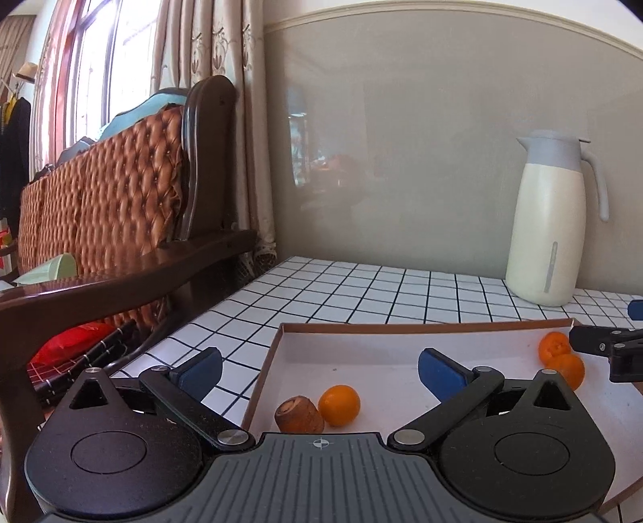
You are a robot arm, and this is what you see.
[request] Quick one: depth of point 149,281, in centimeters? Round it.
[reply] 36 centimeters
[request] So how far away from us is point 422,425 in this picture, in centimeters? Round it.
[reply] 7 centimeters
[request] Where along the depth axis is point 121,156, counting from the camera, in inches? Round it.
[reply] 22 inches
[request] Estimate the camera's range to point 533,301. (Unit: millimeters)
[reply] 384 millimeters
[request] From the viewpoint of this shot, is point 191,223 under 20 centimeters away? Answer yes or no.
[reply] no
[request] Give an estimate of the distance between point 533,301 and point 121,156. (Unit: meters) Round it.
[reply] 0.88 meters
